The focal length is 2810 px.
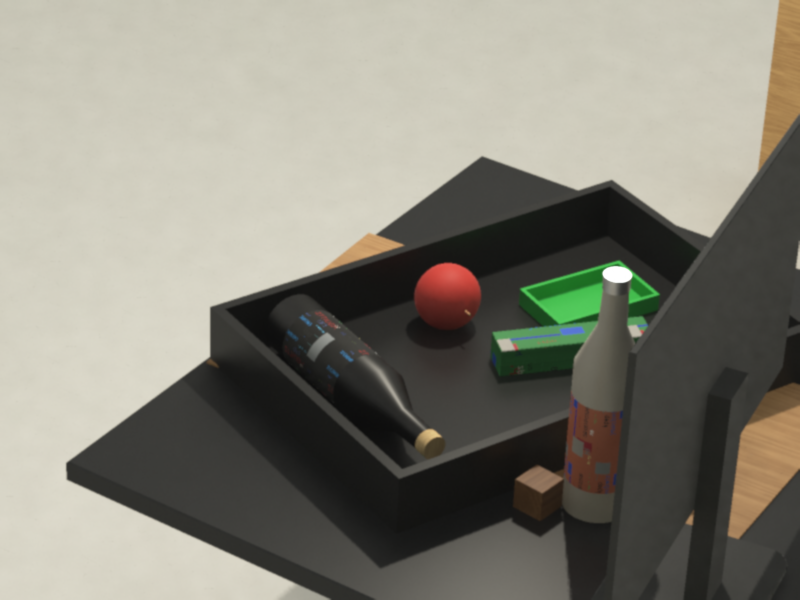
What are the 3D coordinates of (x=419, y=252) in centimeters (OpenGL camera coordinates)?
(2.4, 5.8, -345.9)

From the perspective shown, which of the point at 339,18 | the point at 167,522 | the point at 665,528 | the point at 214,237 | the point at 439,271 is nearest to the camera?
the point at 665,528

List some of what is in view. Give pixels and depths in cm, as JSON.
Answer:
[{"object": "block", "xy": [538, 492], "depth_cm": 309.9}, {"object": "bottle", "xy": [347, 371], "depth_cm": 322.6}]

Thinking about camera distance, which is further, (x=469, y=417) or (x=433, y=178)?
(x=433, y=178)

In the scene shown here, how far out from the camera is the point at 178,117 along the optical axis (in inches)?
203.72

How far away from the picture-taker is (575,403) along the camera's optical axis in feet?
10.02

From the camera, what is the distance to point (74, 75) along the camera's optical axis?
529.6cm

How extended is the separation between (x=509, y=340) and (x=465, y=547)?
0.36 m

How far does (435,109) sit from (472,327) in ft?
6.05

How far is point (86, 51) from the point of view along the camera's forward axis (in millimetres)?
5380

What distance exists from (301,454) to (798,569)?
1.893 feet

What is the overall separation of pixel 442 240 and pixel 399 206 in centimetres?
146.6

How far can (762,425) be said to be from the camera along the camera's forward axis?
3.29m

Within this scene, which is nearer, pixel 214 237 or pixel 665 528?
pixel 665 528

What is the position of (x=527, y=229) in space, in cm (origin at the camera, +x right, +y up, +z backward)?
(16.1, 8.9, -355.0)

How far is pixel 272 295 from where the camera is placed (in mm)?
3352

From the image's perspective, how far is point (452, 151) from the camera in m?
5.11

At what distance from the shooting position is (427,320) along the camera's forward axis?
11.174 feet
